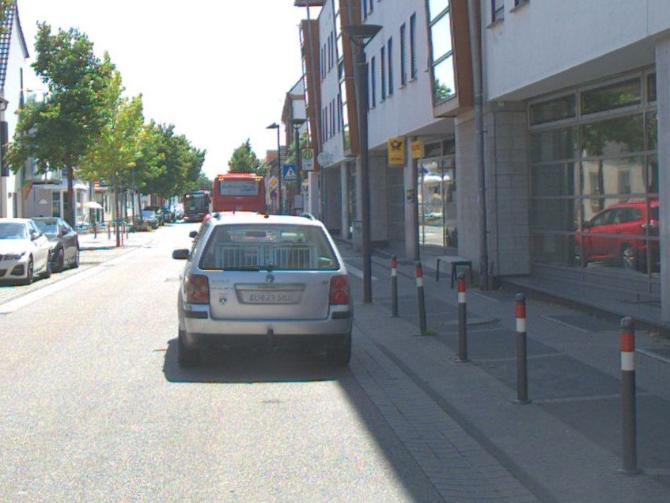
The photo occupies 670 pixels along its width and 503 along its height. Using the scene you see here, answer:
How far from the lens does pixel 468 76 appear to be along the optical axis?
21.8 metres

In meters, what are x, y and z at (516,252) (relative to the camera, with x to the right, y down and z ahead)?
(3.04, 0.00, 21.75)

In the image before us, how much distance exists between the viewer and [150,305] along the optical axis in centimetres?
2048

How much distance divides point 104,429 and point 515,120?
14.0 meters

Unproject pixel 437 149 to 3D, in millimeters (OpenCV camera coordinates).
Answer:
(2946, -2825, 37110)

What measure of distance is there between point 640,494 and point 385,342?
7753 mm

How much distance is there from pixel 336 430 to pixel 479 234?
1462cm

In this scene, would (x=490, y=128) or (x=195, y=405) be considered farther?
(x=490, y=128)

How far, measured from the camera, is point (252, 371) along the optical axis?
1212 centimetres

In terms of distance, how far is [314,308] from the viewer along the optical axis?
1175cm

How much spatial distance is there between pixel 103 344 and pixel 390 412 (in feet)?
18.8

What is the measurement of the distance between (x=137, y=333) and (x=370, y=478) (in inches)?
350

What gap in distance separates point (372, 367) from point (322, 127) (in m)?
49.6

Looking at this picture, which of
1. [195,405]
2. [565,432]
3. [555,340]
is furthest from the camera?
[555,340]

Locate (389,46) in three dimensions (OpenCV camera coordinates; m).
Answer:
(1.49, -5.35, 35.01)

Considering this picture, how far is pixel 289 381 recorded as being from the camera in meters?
11.4

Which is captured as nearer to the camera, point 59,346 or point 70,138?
point 59,346

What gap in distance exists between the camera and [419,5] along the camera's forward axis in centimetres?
2892

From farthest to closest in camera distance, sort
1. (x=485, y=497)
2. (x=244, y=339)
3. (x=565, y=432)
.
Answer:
(x=244, y=339)
(x=565, y=432)
(x=485, y=497)

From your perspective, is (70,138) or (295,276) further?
(70,138)

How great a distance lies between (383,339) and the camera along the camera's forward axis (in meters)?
15.1

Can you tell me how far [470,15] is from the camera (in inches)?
856

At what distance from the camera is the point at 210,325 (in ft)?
38.1
